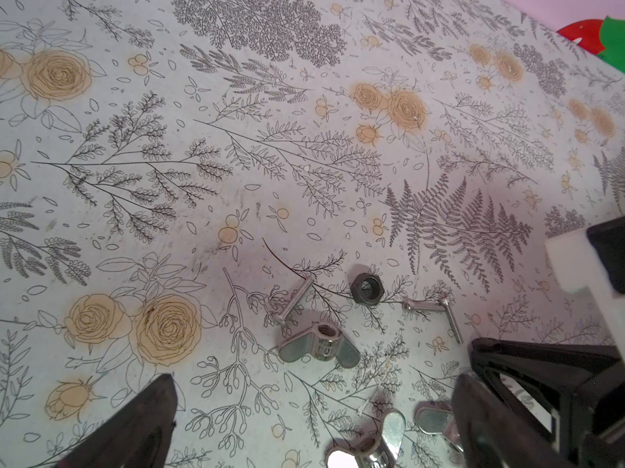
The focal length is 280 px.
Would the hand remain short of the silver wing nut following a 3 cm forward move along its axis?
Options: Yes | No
Yes
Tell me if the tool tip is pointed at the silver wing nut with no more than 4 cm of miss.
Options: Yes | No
No
